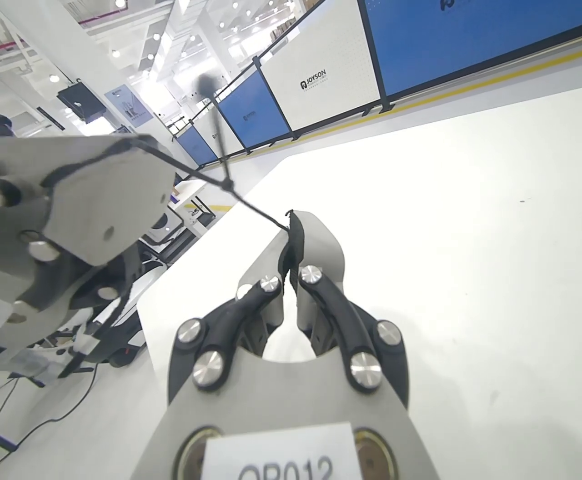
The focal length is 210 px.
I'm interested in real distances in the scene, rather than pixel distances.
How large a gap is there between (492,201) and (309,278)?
0.245 m

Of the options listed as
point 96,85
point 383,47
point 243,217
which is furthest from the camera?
point 96,85

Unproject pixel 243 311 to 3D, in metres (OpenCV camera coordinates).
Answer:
(-0.023, 0.032, 0.074)

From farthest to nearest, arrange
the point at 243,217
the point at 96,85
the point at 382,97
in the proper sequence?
the point at 96,85, the point at 382,97, the point at 243,217

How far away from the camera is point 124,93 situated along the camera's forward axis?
283.1 centimetres

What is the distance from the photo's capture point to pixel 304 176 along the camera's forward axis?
19.10 inches

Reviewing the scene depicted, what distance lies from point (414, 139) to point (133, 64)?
224.26 inches

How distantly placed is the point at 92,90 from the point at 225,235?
378.4 cm

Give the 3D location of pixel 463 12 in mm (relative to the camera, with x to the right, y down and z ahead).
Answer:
(988, -1325, 1255)

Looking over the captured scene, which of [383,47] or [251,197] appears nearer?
[251,197]

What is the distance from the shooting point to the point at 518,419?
11.6cm

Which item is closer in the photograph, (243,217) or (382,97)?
(243,217)

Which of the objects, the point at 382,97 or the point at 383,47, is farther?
the point at 382,97

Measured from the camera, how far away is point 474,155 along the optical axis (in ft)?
0.900

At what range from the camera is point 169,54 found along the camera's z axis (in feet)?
12.858

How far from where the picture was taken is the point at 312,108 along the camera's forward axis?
2263 millimetres

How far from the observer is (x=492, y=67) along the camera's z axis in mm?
1424

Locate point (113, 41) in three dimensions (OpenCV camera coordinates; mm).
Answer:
(-3111, -3000, 3270)

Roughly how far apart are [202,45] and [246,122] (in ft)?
8.576

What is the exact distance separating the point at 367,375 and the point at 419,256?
0.194 meters

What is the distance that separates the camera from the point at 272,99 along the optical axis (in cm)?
242.1

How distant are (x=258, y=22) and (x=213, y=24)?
0.872 m

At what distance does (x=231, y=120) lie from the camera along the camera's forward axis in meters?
2.983
